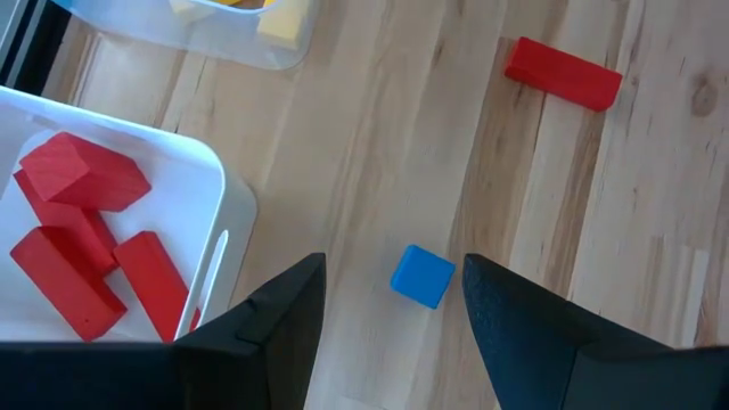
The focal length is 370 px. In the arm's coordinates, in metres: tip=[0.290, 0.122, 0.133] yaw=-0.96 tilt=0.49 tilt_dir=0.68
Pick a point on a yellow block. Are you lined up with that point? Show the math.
Yellow block: pixel (281, 21)
Where the gripper would land: (390, 265)
Error right in the picture ~ -0.076 m
Error up in the picture ~ 0.172 m
Picture right, in the arm's axes = (cos(yaw), sin(yaw)) = (cos(-0.96), sin(-0.96)) = (0.574, -0.819)
Picture up, in the arm's axes = (-sin(yaw), cos(yaw)) = (0.819, 0.574)
Move = error right * picture right + error up * picture up = -0.076 * (0.574, -0.819) + 0.172 * (0.819, 0.574) = (0.097, 0.161) m
Target = tip + move = (0.290, 0.122) + (0.097, 0.161) = (0.387, 0.283) m
Length of the move = sqrt(0.097**2 + 0.161**2) = 0.188 m
Lined up (within 0.02 m)? 0.188 >= 0.02, so no
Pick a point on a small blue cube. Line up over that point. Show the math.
Small blue cube: pixel (422, 278)
Where the gripper would land: (390, 265)
Error right in the picture ~ 0.018 m
Error up in the picture ~ -0.007 m
Picture right, in the arm's axes = (cos(yaw), sin(yaw)) = (cos(-0.96), sin(-0.96)) = (0.574, -0.819)
Picture up, in the arm's axes = (-sin(yaw), cos(yaw)) = (0.819, 0.574)
Move = error right * picture right + error up * picture up = 0.018 * (0.574, -0.819) + (-0.007) * (0.819, 0.574) = (0.005, -0.019) m
Target = tip + move = (0.290, 0.122) + (0.005, -0.019) = (0.295, 0.103) m
Length of the move = sqrt(0.005**2 + (-0.019)**2) = 0.01965 m
Lined up already (within 0.02 m)? 0.01965 < 0.02, so yes
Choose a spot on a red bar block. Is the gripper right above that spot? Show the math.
Red bar block: pixel (47, 255)
Where the gripper would land: (390, 265)
Error right in the picture ~ -0.214 m
Error up in the picture ~ 0.006 m
Picture right, in the arm's axes = (cos(yaw), sin(yaw)) = (cos(-0.96), sin(-0.96)) = (0.574, -0.819)
Picture up, in the arm's axes = (-sin(yaw), cos(yaw)) = (0.819, 0.574)
Move = error right * picture right + error up * picture up = -0.214 * (0.574, -0.819) + 0.006 * (0.819, 0.574) = (-0.118, 0.179) m
Target = tip + move = (0.290, 0.122) + (-0.118, 0.179) = (0.172, 0.301) m
Length of the move = sqrt((-0.118)**2 + 0.179**2) = 0.214 m
Lined up (within 0.02 m)? 0.214 >= 0.02, so no
